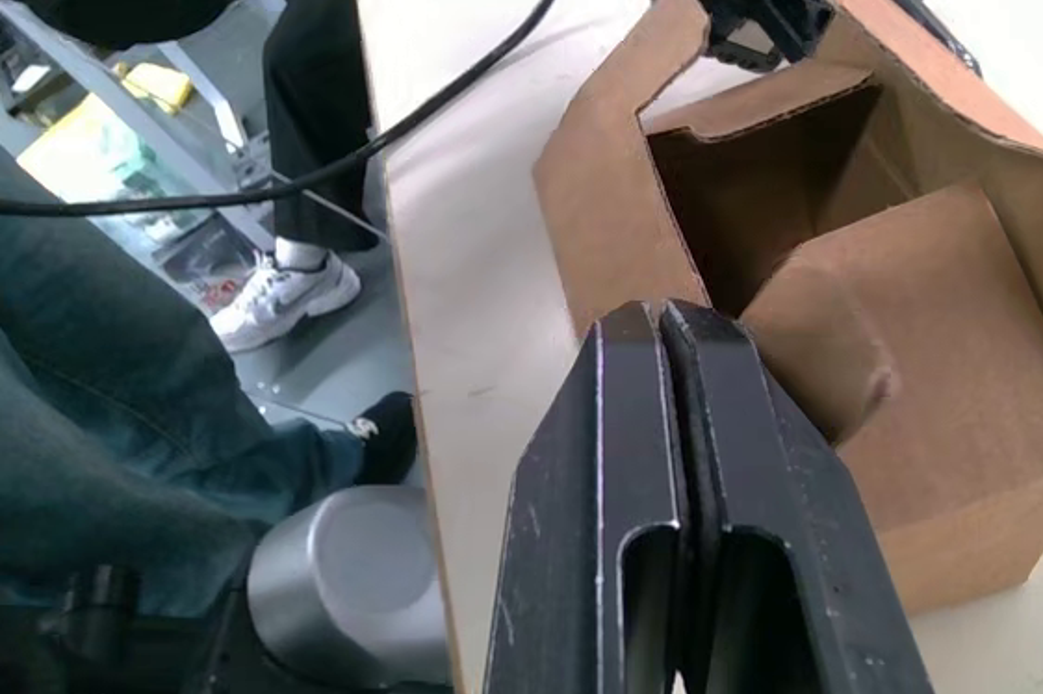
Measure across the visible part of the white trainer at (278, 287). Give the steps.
Physical size ≈ 14.1 cm
Edge pixels: (263, 255), (296, 325)
Size in the image = √((296 - 263)² + (325 - 255)²) = 77 px
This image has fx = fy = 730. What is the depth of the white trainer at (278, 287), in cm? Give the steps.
Distance = focal length · physical size / size in the image = 730 · 14.1 / 77 = 133.7 cm
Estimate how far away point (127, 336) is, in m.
0.71
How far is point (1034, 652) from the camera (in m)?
0.14
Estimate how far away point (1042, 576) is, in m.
0.14
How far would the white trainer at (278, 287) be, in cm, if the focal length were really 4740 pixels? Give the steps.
Distance = focal length · physical size / size in the image = 4740 · 14.1 / 77 = 868.0 cm
